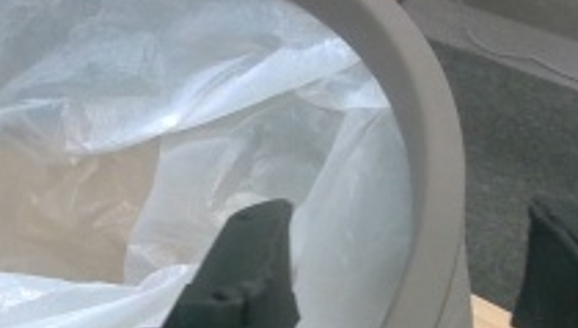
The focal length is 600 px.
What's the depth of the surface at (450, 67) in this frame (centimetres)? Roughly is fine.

The surface at (450, 67) sits about 152cm away.

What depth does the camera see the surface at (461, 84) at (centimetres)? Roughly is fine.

147cm or so.

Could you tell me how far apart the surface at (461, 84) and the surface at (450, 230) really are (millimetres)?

It comes to 1457mm.

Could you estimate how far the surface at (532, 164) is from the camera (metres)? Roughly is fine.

Its depth is about 1.27m.

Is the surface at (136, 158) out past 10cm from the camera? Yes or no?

Yes.

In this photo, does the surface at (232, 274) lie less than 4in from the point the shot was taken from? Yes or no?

Yes.

